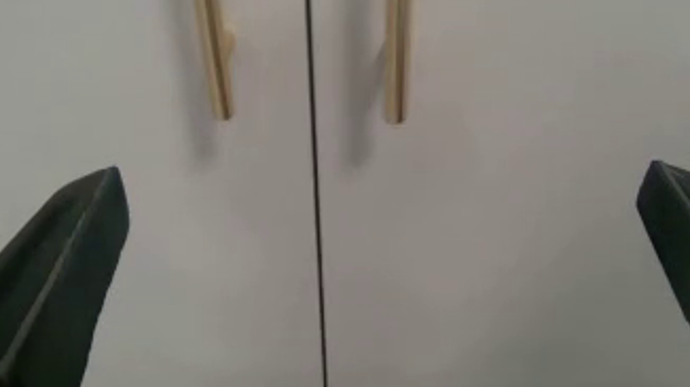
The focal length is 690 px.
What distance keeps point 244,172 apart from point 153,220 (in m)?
0.06

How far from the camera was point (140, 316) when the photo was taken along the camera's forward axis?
16.62 inches

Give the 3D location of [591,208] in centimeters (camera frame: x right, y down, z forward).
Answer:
(13.3, 0.8, 37.2)

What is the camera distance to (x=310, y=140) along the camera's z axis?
34.2 centimetres

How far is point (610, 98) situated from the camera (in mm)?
329

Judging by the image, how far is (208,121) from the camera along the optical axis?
334 millimetres

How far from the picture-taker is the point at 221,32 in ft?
0.98

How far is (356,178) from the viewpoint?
357 millimetres

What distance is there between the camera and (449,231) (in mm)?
382

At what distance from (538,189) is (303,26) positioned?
0.499 feet

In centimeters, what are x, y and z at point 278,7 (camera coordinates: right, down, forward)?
(-2.8, -8.0, 29.8)

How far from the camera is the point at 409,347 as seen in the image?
448 millimetres

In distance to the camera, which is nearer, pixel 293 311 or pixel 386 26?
pixel 386 26

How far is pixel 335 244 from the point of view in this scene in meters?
0.39

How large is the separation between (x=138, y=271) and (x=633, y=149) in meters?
0.28

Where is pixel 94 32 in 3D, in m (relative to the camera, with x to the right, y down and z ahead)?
(-0.110, -0.070, 0.302)

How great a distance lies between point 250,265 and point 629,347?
0.838 feet

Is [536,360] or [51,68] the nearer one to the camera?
[51,68]

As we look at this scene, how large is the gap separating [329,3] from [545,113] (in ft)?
0.39

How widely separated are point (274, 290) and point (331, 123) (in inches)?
4.82

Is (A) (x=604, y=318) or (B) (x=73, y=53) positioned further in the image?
(A) (x=604, y=318)
